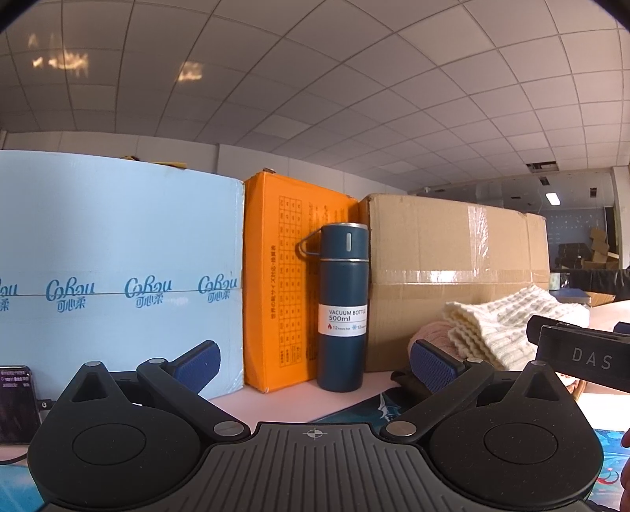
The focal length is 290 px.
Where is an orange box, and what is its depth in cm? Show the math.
Location: (284, 284)
Opposite edges: (297, 384), (302, 181)
Size in pixels = √((302 - 297)² + (384 - 181)²) = 203 px
True size ≈ 27.4 cm
Distance from the camera = focal length × true size / size in pixels = 290 × 27.4 / 203 = 39.1 cm
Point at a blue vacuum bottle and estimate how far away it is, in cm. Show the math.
Location: (343, 307)
Opposite edges: (342, 392), (343, 223)
Size in pixels = √((343 - 342)² + (392 - 223)²) = 169 px
True size ≈ 21.2 cm
Distance from the camera = focal length × true size / size in pixels = 290 × 21.2 / 169 = 36.4 cm
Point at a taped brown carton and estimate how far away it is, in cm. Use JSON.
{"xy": [453, 276], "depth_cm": 43.1}
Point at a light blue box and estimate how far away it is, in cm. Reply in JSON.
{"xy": [118, 268], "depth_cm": 23.6}
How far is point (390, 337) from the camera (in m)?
0.42
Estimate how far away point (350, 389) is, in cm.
35.4
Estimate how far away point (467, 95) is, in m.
2.22
